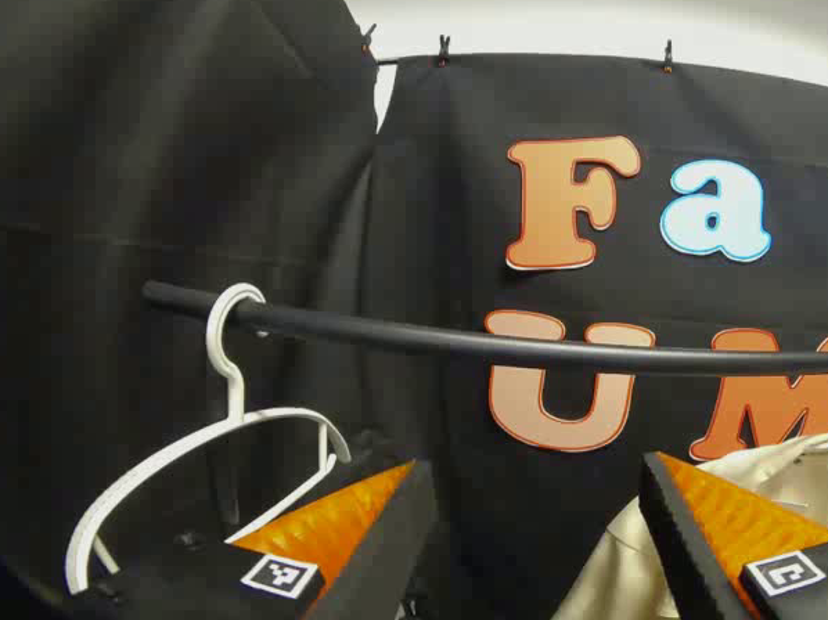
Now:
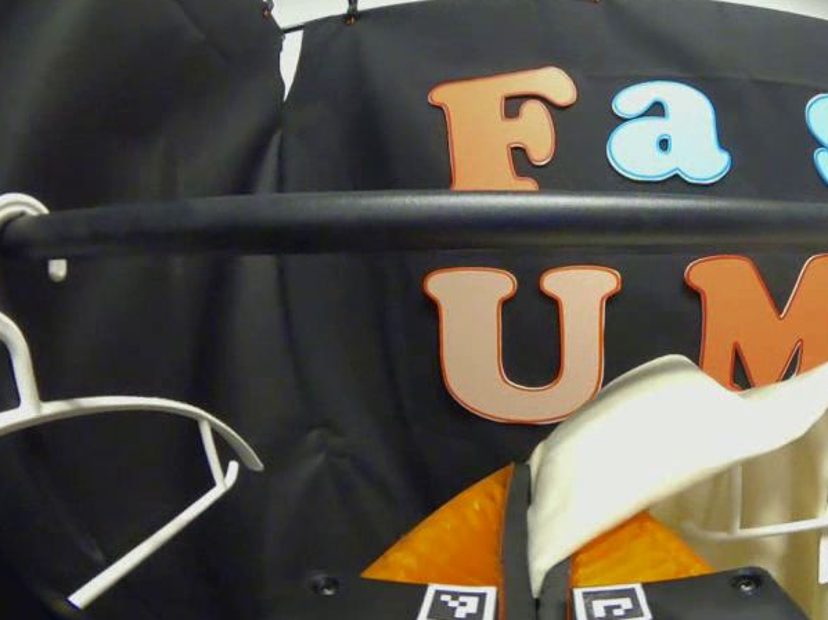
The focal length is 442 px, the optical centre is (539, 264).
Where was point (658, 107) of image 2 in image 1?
[712, 185]
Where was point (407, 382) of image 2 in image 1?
[454, 403]
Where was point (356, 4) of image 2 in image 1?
[447, 48]
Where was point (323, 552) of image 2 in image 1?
hidden
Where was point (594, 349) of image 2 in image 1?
[622, 397]
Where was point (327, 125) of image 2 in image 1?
[414, 164]
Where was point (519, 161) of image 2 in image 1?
[582, 224]
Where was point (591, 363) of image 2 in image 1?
[618, 408]
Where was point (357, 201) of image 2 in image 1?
[482, 350]
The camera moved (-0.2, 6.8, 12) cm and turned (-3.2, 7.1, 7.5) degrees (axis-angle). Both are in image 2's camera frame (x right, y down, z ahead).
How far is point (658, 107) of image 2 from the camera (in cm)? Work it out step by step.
Same point in image 1: (712, 185)
Lens distortion: too large to triangulate
Estimated depth ~ 84.0 cm
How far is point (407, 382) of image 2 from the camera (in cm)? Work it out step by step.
Same point in image 1: (454, 403)
Lens distortion: too large to triangulate
Estimated depth ~ 83.9 cm
